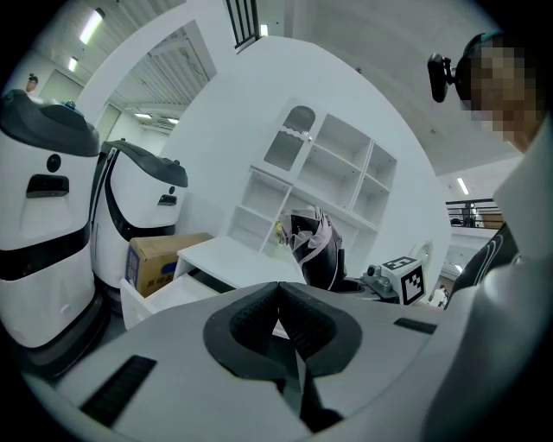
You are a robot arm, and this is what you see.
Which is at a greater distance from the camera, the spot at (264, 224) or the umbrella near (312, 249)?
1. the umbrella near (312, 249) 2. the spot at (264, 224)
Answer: 2. the spot at (264, 224)
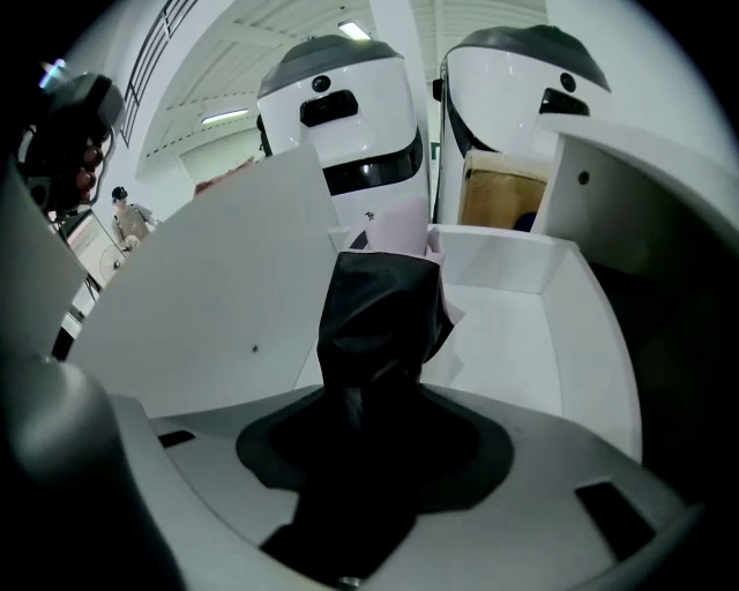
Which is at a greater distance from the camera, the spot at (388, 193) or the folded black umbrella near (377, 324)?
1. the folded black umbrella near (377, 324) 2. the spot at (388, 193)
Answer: 2. the spot at (388, 193)
